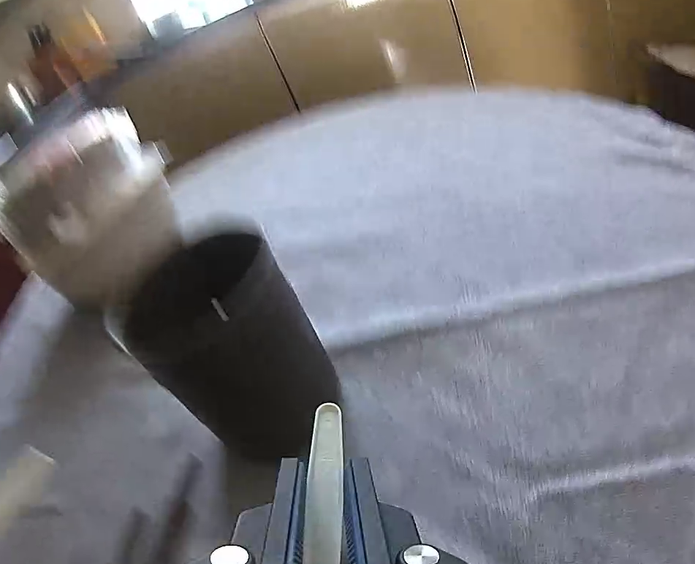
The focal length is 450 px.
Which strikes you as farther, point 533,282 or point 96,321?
point 96,321

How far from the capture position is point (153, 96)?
95.2 cm

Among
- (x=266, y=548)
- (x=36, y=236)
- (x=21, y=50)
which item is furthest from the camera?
(x=21, y=50)

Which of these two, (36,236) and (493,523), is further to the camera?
(36,236)

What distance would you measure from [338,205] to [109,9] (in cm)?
148.3

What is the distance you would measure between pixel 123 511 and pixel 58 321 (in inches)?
11.30

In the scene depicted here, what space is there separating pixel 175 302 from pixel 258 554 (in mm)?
153

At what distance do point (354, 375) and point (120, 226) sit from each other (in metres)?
0.246

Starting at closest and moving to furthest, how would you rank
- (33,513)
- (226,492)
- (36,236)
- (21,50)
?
(226,492) → (33,513) → (36,236) → (21,50)

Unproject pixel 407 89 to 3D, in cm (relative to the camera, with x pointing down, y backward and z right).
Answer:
(-46.3, -99.9, 14.5)

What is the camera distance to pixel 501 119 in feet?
1.365

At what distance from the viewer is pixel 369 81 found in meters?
0.981

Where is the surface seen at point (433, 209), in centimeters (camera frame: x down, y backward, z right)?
(-5.6, -33.7, 6.6)

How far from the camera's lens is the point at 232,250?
199 millimetres

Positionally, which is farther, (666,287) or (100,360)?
(100,360)

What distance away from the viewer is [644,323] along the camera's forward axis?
8.21 inches

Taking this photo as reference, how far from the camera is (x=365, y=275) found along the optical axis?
0.998 ft

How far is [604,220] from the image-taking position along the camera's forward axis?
274mm

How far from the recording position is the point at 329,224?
0.363 metres

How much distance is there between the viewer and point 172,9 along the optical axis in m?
1.297

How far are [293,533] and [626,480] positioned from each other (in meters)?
0.158

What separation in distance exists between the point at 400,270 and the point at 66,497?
0.925 feet

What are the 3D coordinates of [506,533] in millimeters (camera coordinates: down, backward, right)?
(102, -159, 69)
